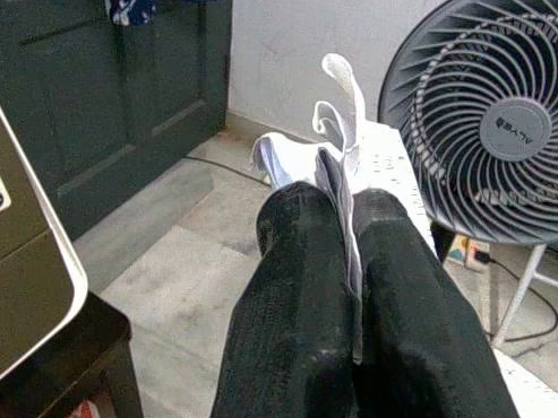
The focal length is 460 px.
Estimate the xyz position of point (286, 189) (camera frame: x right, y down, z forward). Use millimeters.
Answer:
(2, -4, 88)

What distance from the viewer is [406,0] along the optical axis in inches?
43.45

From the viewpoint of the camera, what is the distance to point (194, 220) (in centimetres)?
121.2

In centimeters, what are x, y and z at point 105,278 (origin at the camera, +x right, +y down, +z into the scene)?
(-38.6, 15.5, 105.7)

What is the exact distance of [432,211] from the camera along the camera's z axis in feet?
1.622

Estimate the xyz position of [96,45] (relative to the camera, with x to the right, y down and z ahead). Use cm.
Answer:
(-38.0, -34.1, 96.1)

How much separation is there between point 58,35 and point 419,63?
2.391ft

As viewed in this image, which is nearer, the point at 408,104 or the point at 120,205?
the point at 408,104

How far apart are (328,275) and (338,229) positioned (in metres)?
0.014

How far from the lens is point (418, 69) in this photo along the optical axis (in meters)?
0.438

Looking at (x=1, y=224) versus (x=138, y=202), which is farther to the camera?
(x=138, y=202)

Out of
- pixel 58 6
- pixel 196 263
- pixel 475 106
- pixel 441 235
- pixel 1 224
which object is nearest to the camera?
pixel 1 224

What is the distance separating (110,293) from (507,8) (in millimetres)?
931

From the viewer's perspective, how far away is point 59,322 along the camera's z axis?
0.395 meters

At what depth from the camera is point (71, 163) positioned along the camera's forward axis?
1.019 metres

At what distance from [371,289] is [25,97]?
95.5 cm

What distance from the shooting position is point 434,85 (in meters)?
0.442

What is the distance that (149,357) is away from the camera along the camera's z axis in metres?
0.934

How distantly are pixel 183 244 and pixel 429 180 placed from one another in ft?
2.559

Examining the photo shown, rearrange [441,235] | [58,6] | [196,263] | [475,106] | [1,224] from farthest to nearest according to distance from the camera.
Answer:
[196,263] > [58,6] > [441,235] > [475,106] > [1,224]

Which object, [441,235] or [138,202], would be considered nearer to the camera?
[441,235]

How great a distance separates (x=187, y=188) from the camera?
130.0 cm

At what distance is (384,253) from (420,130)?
1.417ft
